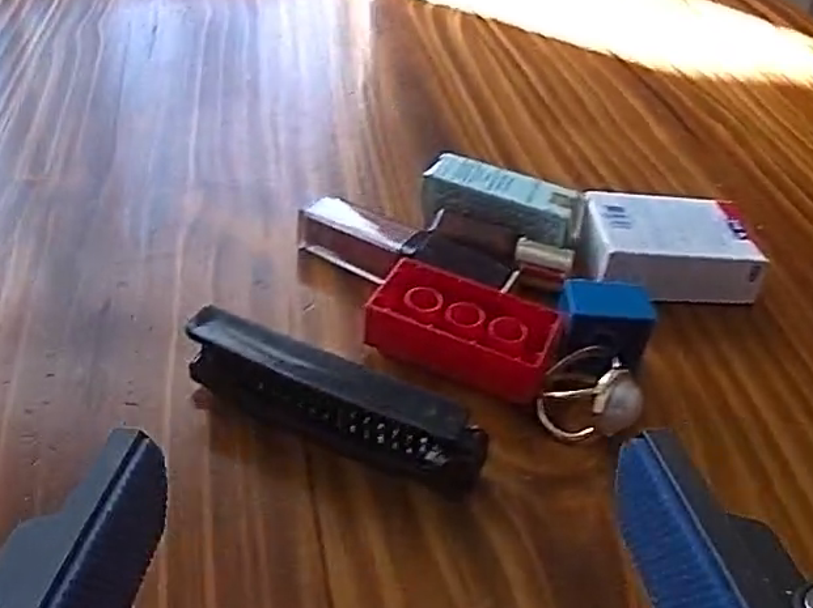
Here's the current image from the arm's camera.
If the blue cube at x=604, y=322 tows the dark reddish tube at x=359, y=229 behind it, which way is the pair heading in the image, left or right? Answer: right
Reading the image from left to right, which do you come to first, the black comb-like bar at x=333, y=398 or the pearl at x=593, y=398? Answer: the black comb-like bar
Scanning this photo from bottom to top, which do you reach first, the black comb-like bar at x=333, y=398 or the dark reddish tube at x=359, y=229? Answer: the black comb-like bar
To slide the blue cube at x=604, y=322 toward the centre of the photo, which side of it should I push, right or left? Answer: right
